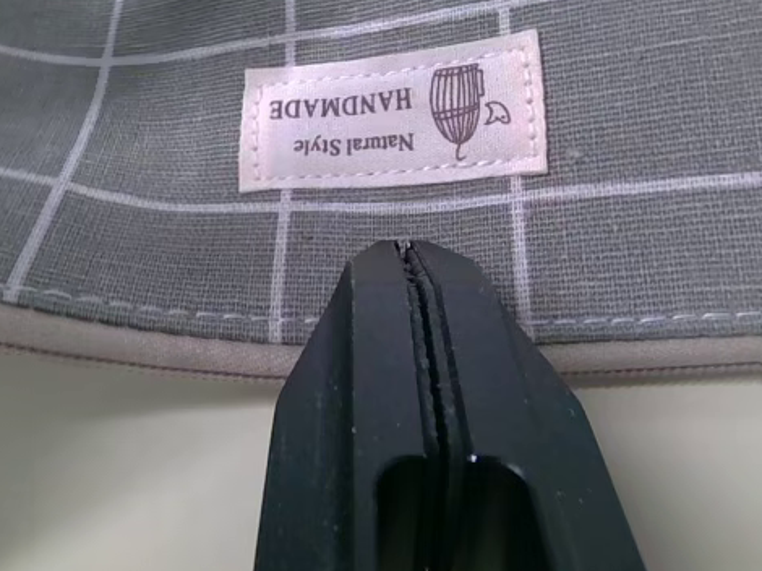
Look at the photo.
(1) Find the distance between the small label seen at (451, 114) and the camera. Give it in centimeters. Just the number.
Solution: 10.4
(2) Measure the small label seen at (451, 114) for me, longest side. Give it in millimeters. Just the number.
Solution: 51
